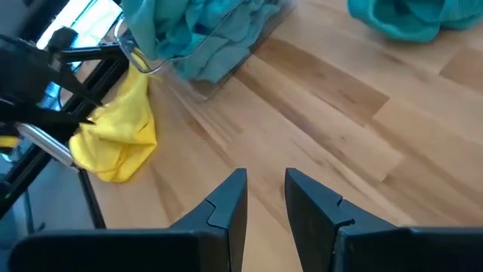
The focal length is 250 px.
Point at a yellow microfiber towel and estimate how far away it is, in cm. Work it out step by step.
Position in the image: (113, 144)
Edge pixels: (89, 170), (148, 100)
Size in pixels = √((148 − 89)² + (170 − 100)²) = 92 px
True size ≈ 17.0 cm
Depth = focal length × true size / size in pixels = 250 × 17.0 / 92 = 46.2 cm
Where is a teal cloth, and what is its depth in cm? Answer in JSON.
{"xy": [410, 20], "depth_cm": 26.5}
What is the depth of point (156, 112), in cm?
43.5
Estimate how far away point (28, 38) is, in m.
0.852
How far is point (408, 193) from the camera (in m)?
0.230
